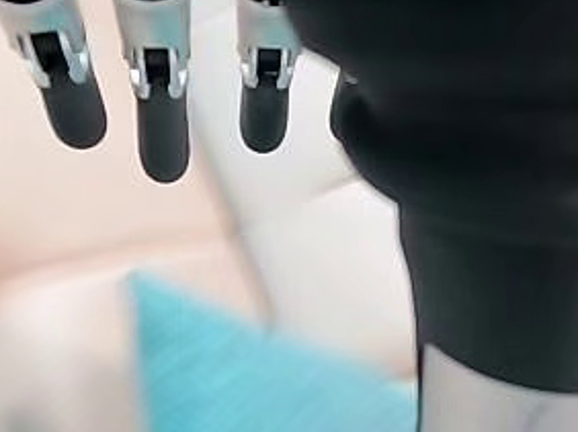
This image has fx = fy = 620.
Question: hey which is further back, the spot at [380, 152] or the spot at [331, 246]
Answer: The spot at [331, 246]

Question: The spot at [437, 328] or the spot at [249, 271]: which one is farther away from the camera?
Answer: The spot at [249, 271]

Question: How far does the camera sit from the spot at [68, 95] in cm? Roughly is fine.
Answer: About 17 centimetres

Question: Could you tell me how far apart the spot at [80, 408] and the spot at [249, 271] really are in cm? Roughly is fine.
Answer: About 26 centimetres

Question: Judging by depth only, is the spot at [80, 408] nearer to the viewer than the spot at [408, 240]? Return a boolean.
Answer: False

Question: Estimate how far the spot at [380, 152] lies from the spot at [408, 240] in the physical scene. (Unit: cm) Roughly is fine.
Answer: About 1 centimetre

